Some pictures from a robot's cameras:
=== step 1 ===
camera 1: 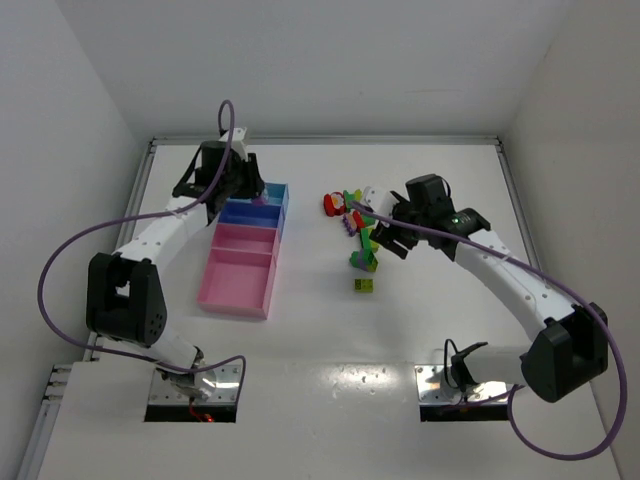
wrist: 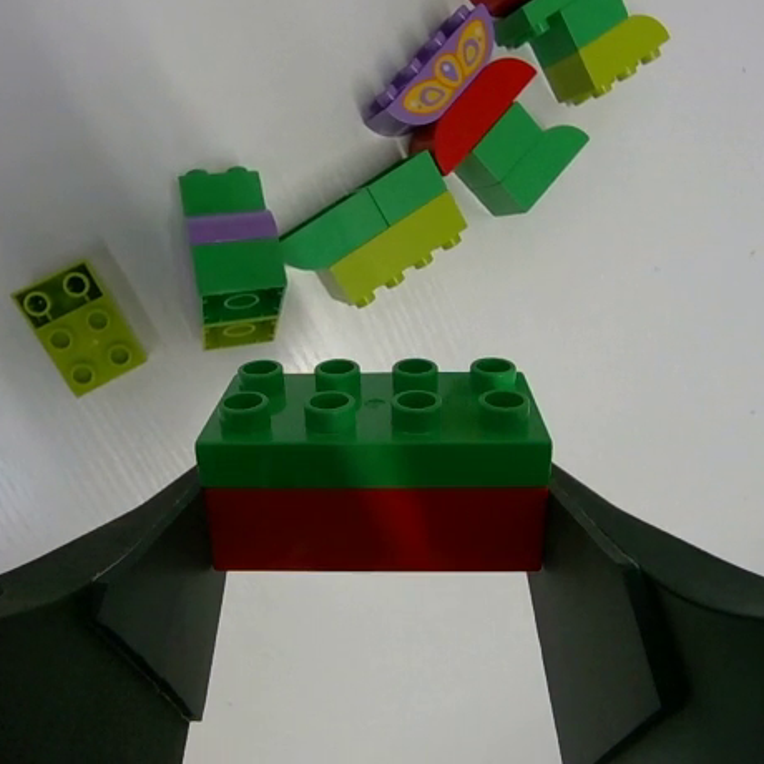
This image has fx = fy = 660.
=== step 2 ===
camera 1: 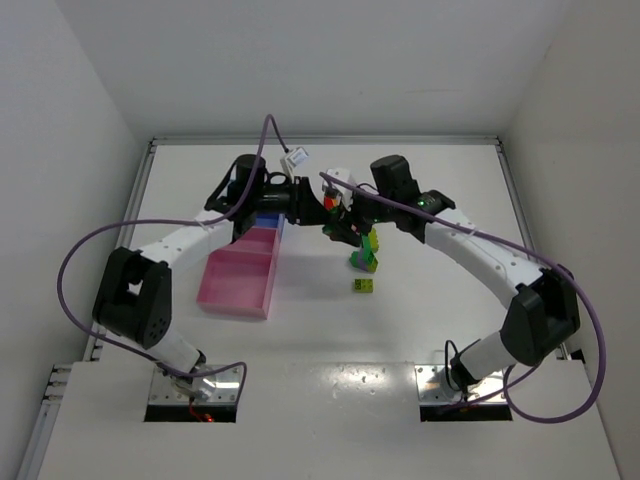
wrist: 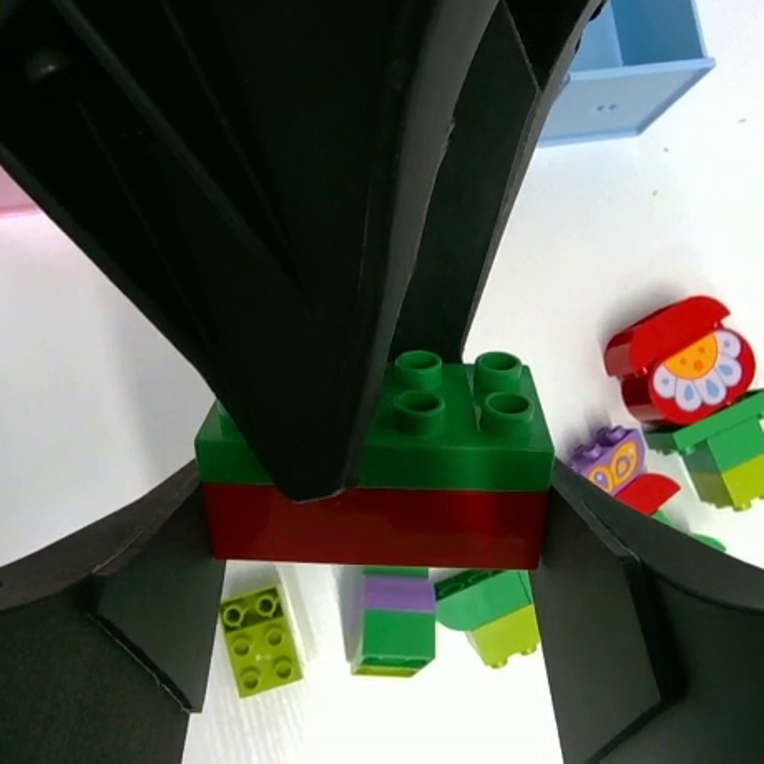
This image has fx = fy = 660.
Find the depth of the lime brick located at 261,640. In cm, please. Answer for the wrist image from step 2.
About 31.2 cm.
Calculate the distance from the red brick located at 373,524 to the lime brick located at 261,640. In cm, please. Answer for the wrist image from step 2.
I'd say 22.3 cm.
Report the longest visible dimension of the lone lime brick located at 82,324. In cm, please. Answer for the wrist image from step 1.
Estimated 4.6 cm.
